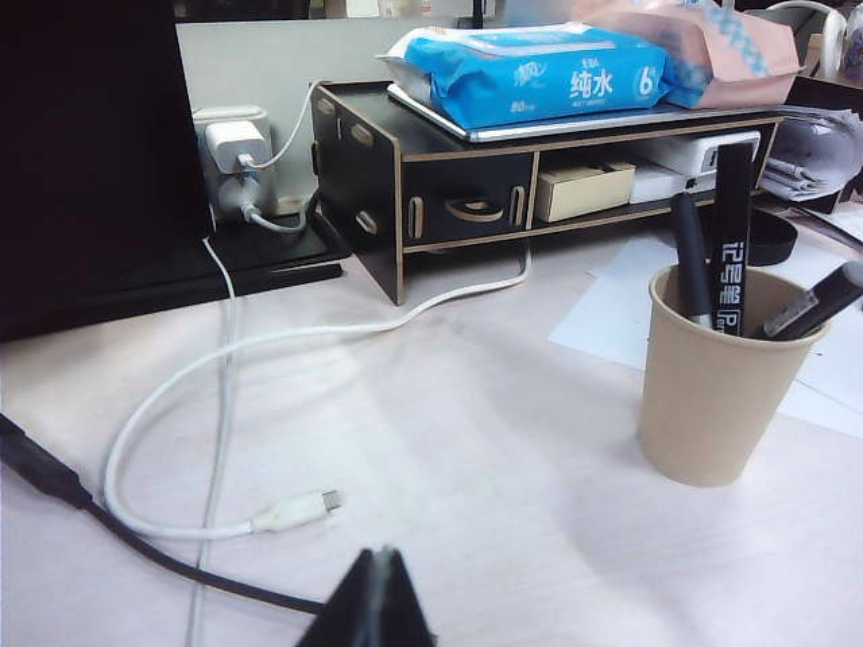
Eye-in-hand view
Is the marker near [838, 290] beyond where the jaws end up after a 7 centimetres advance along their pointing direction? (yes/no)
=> yes
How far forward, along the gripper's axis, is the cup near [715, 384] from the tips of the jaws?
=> 15.8 centimetres
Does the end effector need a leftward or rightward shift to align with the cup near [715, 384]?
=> right
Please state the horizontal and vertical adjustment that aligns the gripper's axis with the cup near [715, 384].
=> 12.6 centimetres to the right, 7.3 centimetres down
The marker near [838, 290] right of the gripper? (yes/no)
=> yes
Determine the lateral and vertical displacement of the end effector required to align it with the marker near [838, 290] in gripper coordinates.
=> 15.5 centimetres to the right, 2.0 centimetres down
